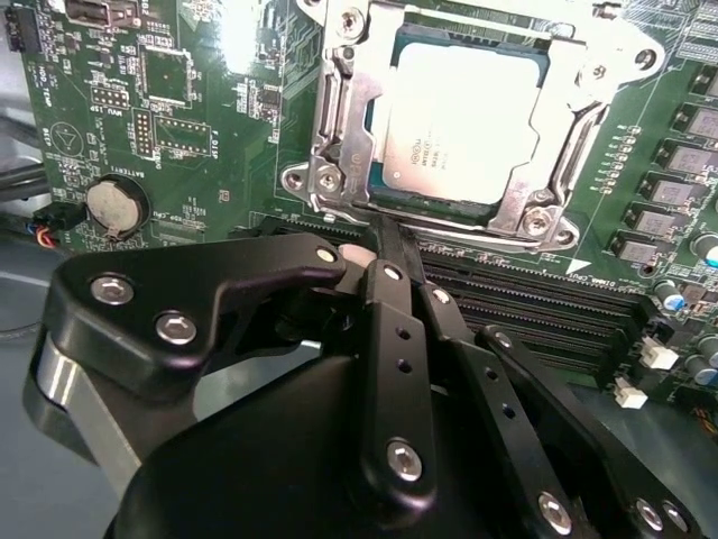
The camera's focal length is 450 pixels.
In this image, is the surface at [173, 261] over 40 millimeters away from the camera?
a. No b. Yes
b. Yes
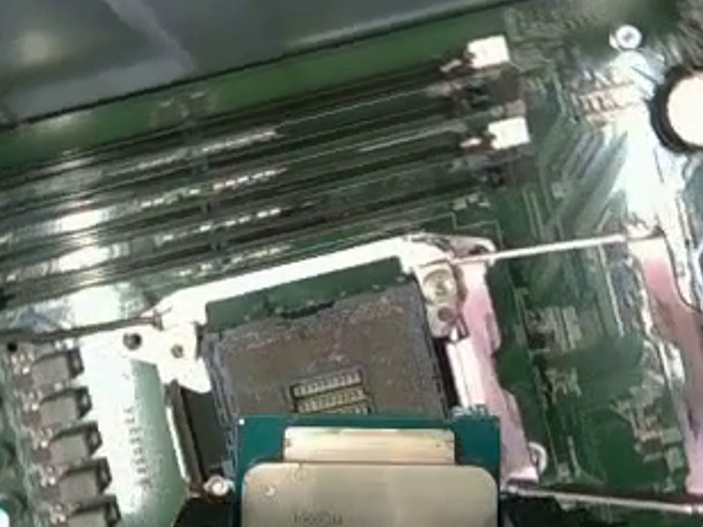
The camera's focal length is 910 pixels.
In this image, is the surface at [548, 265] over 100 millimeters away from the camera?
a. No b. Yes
b. Yes
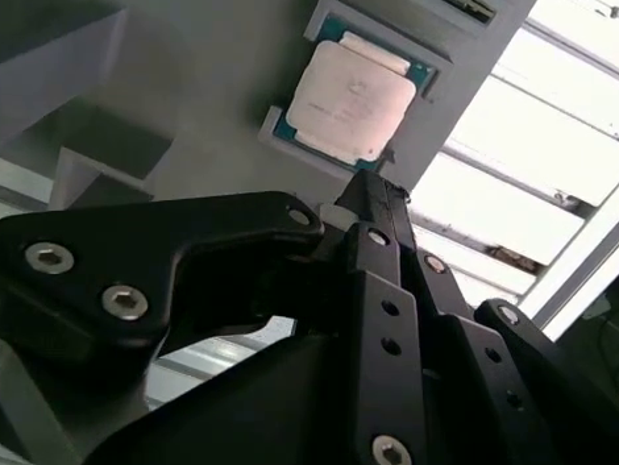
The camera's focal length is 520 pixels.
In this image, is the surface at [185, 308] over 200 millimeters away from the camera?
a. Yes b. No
b. No
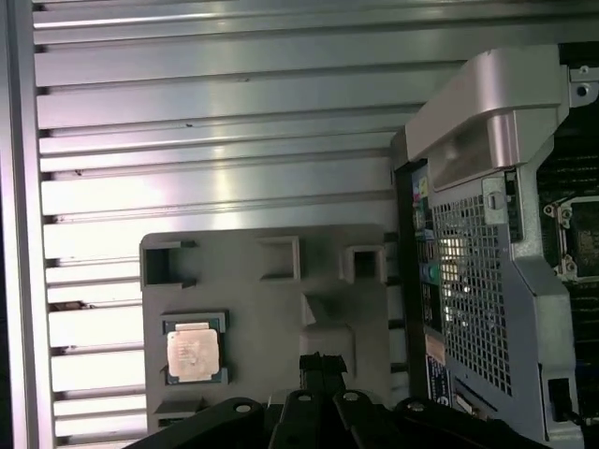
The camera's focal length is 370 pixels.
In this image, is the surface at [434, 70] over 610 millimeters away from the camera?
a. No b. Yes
a. No
